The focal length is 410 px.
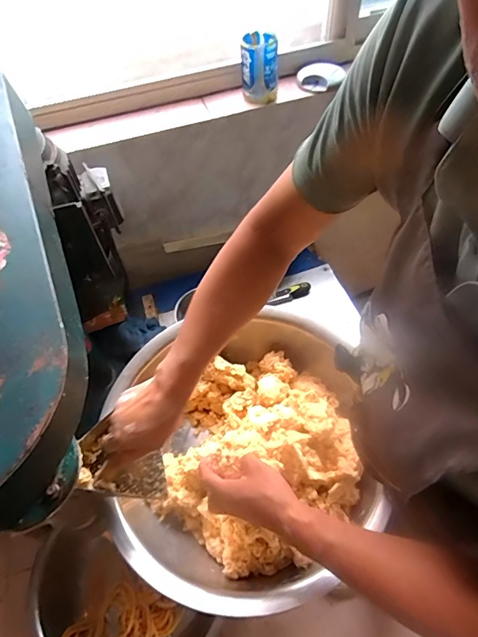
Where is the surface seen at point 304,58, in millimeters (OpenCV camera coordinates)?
(166, -660, 1038)

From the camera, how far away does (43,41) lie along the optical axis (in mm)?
758

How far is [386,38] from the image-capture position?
0.290 m

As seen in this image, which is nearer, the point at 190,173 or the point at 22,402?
the point at 22,402

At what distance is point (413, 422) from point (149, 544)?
476 mm

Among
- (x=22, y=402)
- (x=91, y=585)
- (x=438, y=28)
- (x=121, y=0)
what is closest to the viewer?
(x=438, y=28)

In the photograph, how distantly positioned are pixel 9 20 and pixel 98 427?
0.683 m

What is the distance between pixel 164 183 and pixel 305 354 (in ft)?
1.870

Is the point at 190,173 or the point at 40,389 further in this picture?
the point at 190,173

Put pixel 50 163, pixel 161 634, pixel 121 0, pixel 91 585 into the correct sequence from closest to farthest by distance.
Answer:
pixel 50 163, pixel 121 0, pixel 161 634, pixel 91 585

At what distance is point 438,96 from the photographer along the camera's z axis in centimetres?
27.0

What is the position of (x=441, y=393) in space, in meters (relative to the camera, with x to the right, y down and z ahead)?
(0.163, 0.060, 0.330)

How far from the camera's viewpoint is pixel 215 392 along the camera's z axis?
0.769m

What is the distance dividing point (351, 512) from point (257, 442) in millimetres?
176

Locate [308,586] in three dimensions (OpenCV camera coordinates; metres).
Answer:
(0.088, 0.342, 0.522)

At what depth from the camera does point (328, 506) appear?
24.22 inches

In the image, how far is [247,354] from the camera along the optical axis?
811mm

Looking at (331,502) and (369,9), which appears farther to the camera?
(369,9)

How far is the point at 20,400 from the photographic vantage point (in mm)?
347

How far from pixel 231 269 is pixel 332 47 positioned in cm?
88.1

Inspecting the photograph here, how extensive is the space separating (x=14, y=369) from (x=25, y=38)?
0.686m

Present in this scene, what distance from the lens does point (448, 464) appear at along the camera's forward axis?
30.4 cm

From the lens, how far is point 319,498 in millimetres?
607
